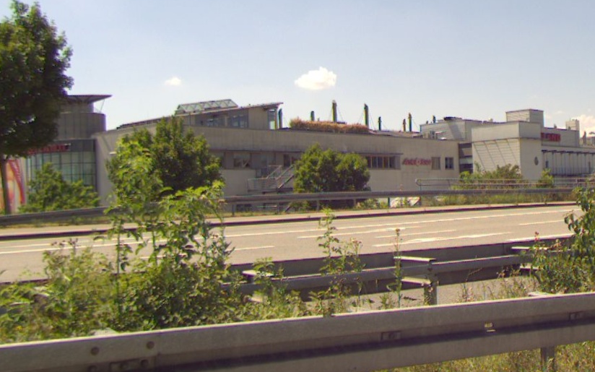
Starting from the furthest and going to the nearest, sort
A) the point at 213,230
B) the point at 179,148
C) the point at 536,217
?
the point at 179,148
the point at 536,217
the point at 213,230

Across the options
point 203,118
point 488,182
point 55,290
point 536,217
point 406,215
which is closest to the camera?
point 55,290

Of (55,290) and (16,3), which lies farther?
(16,3)

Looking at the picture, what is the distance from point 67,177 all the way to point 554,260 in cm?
7154

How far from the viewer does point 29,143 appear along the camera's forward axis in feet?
90.1

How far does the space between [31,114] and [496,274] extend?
24.7 metres

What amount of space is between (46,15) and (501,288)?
1051 inches

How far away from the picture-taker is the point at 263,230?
18674mm

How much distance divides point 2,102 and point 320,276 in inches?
967

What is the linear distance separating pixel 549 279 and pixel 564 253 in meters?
0.38

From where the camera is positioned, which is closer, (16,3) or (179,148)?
(16,3)

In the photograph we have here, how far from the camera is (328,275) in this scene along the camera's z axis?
4.41m

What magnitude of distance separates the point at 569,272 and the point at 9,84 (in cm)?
2447

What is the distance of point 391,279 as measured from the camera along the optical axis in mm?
4946

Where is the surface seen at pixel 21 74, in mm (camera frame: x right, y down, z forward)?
(-9316, -3712, 26581)

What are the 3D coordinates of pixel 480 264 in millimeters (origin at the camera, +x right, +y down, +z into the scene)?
(1676, 689, 6323)

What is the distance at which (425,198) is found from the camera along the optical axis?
3399cm

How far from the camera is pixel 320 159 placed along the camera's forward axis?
1869 inches

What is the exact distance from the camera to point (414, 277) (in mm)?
4844

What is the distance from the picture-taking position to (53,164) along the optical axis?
7835cm

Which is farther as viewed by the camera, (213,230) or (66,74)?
(66,74)

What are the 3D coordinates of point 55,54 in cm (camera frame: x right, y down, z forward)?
(-878, -472, 2845)

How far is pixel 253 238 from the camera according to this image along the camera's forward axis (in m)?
16.4
